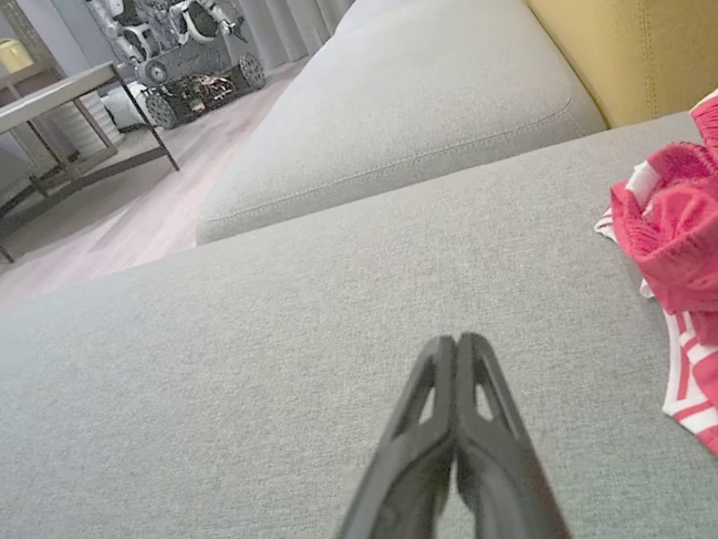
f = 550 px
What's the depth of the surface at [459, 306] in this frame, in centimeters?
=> 30.2 cm
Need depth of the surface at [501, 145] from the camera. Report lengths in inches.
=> 24.9 in
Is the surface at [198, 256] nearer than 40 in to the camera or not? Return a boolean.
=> True
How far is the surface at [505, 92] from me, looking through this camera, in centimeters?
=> 68.1 cm
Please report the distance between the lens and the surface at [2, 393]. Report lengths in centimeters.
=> 45.8 cm
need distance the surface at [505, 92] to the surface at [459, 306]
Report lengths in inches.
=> 18.4 in
